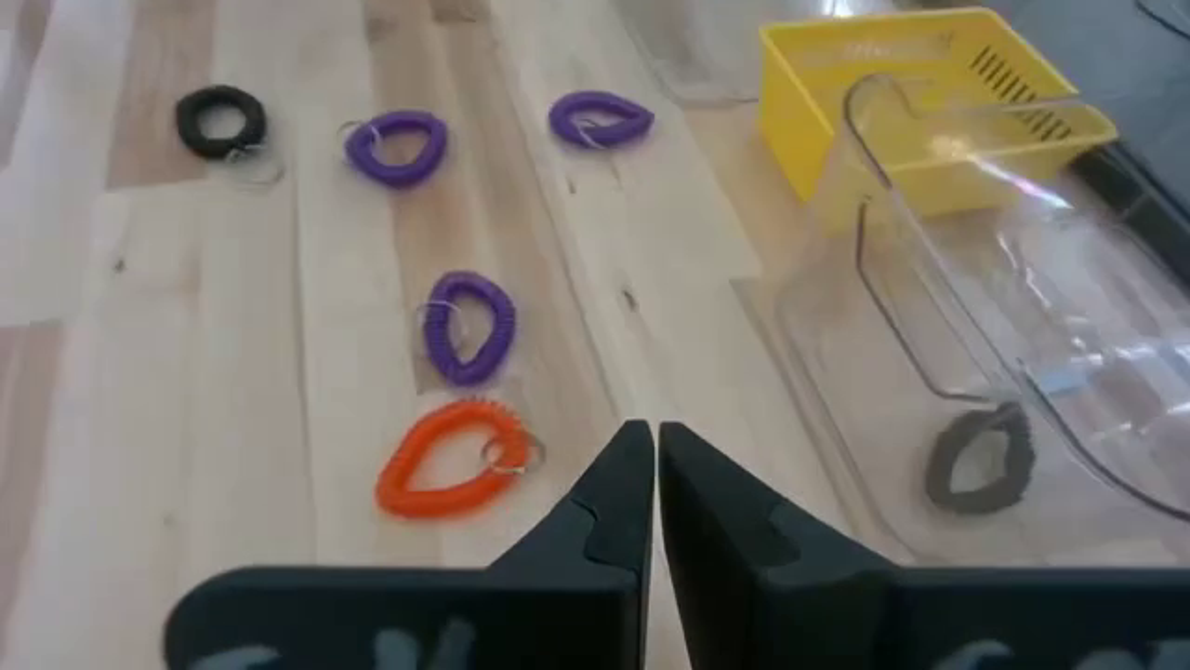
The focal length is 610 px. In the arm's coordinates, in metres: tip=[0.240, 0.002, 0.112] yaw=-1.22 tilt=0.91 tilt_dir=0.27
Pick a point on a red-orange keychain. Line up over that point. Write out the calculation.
Red-orange keychain: pixel (456, 462)
Spot straight below the gripper: (592, 572)
Offset right in the picture ~ -0.053 m
Offset up in the picture ~ 0.039 m
Picture right, in the arm's axes = (cos(yaw), sin(yaw)) = (cos(-1.22), sin(-1.22)) = (0.344, -0.939)
Picture up, in the arm's axes = (-sin(yaw), cos(yaw)) = (0.939, 0.344)
Move = offset right * picture right + offset up * picture up = -0.053 * (0.344, -0.939) + 0.039 * (0.939, 0.344) = (0.018, 0.063) m
Target = tip + move = (0.240, 0.002) + (0.018, 0.063) = (0.258, 0.065) m
Distance to move = sqrt(0.018**2 + 0.063**2) = 0.066 m
Already lined up (within 0.02 m)? 0.066 >= 0.02, so no
